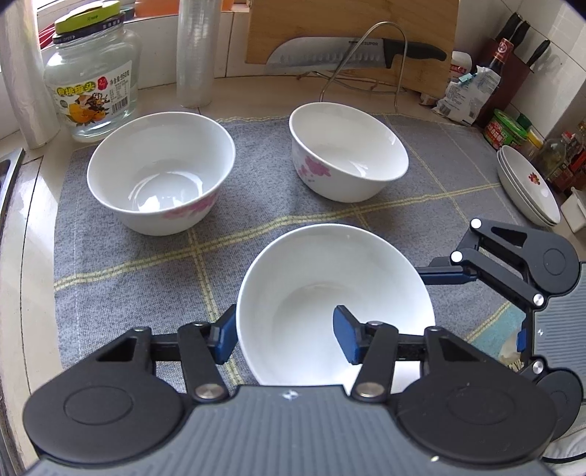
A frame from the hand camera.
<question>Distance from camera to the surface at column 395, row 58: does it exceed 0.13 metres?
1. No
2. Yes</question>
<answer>2</answer>
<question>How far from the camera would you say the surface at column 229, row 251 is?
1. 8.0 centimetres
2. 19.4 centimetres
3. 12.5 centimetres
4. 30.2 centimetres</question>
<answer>2</answer>
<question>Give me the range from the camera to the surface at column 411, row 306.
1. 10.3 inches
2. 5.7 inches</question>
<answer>2</answer>
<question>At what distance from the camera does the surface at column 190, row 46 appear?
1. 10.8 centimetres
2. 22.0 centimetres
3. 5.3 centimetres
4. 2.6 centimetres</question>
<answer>2</answer>
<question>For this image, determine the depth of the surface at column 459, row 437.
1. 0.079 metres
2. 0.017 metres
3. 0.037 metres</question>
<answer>3</answer>
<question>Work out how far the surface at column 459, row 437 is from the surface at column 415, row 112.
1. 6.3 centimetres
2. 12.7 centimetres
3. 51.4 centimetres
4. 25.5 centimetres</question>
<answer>3</answer>
